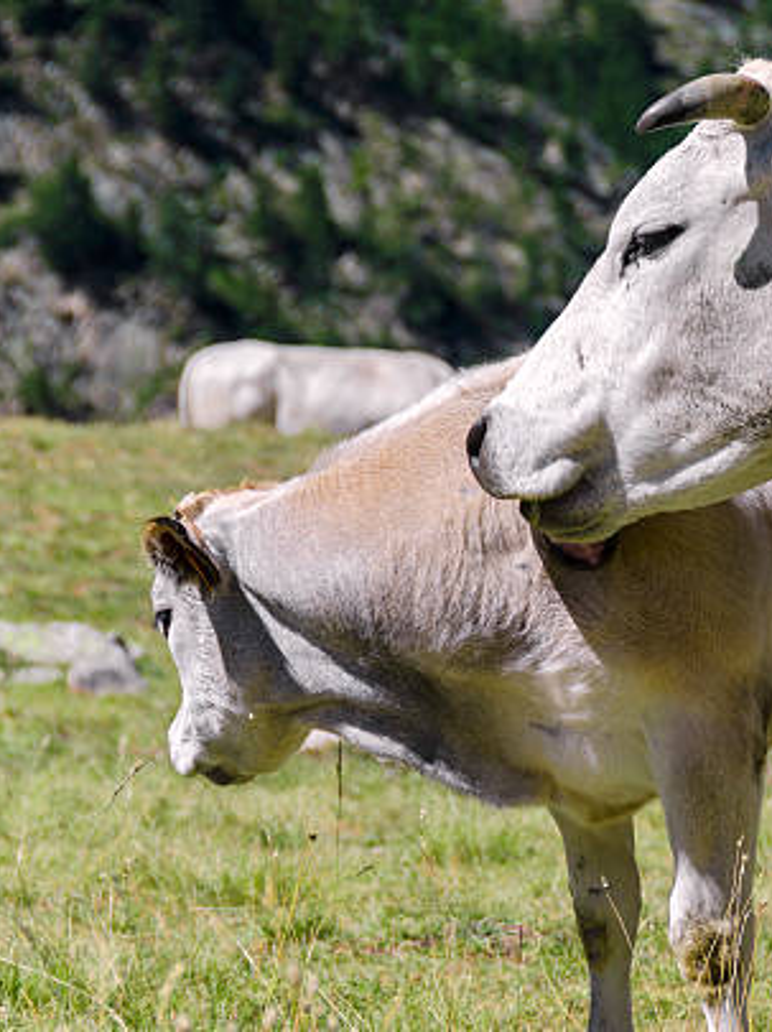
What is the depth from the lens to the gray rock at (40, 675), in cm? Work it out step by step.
Edge pixels: (10, 675), (63, 675)
Actual size across the view: about 31.4 cm
Size in pixels = 63 - 10 = 53 px
Focal length: about 1960 px
Depth = focal length * actual size / size in pixels = 1960 * 31.4 / 53 = 1161.2 cm
